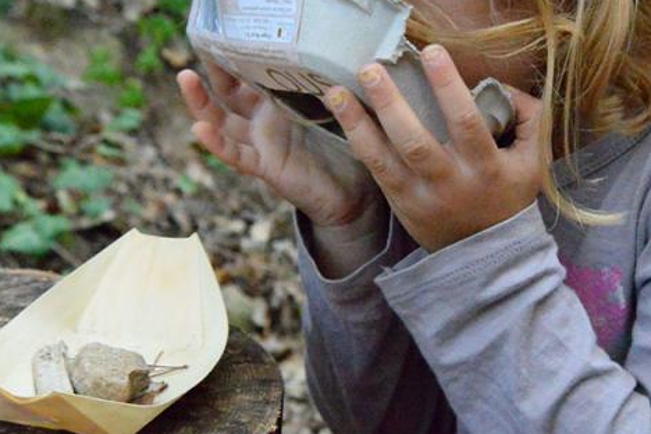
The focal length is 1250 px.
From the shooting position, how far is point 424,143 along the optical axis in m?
1.25

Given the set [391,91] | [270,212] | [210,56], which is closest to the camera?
[391,91]

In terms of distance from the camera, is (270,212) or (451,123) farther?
(270,212)

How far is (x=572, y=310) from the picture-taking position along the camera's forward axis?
1285 millimetres

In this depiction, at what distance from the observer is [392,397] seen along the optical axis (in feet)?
5.68

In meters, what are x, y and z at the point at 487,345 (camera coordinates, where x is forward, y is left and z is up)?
(1.28, -0.17, -0.13)

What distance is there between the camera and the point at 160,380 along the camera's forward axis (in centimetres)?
147

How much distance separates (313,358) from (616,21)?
67 cm

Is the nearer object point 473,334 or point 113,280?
point 473,334

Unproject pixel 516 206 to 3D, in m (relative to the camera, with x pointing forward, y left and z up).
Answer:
(1.29, -0.20, 0.01)

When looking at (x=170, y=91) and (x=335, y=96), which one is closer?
(x=335, y=96)

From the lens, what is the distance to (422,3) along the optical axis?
1.31 meters

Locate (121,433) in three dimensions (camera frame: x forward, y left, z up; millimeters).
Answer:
(1378, 220, -234)

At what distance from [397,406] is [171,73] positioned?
2518 millimetres

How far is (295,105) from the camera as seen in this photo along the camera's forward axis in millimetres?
1539

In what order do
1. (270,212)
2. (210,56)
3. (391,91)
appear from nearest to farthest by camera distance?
(391,91), (210,56), (270,212)

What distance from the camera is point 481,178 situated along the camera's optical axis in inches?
49.9

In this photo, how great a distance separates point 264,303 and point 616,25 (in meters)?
1.99

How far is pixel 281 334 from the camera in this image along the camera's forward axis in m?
3.17

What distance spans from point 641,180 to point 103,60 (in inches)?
107

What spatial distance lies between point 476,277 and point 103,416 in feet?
1.40

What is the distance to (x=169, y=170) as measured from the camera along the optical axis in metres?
3.67

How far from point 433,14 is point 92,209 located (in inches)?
83.3
